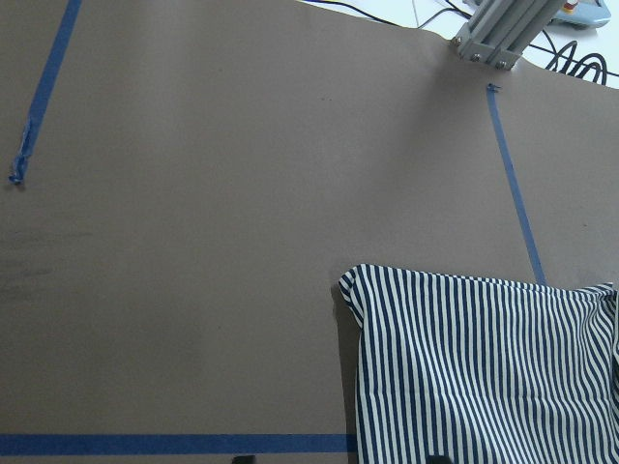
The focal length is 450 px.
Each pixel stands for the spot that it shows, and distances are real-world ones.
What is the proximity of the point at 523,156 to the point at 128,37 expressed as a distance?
374 millimetres

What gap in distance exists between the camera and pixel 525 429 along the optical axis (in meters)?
0.31

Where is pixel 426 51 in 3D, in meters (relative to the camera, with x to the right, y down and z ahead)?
(0.122, -0.192, 0.472)

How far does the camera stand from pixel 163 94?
1.137 feet

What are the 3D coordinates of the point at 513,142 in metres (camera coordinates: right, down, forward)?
(0.201, -0.091, 0.446)

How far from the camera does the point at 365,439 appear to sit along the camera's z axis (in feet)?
0.89

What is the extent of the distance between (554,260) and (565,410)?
12.8 cm

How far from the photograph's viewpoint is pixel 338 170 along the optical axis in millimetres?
363

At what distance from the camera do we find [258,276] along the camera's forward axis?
0.30m

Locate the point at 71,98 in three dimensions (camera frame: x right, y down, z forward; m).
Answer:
(-0.171, -0.098, 0.321)

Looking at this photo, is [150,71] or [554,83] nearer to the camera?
[150,71]

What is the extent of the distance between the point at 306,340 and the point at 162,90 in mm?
220

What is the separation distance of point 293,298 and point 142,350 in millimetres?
98

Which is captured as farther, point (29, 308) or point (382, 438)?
point (382, 438)

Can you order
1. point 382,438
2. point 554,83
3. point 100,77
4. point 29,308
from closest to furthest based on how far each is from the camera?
point 29,308 → point 382,438 → point 100,77 → point 554,83

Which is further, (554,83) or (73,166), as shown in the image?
(554,83)

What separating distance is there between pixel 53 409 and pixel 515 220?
37.0cm

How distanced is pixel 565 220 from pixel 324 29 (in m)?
0.29

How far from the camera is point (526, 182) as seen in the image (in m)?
0.42

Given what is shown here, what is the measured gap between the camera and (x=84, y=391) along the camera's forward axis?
0.792 ft

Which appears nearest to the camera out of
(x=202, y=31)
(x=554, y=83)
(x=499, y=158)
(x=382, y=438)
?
(x=382, y=438)

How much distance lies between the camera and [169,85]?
352mm

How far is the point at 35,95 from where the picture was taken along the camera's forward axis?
31.3 cm
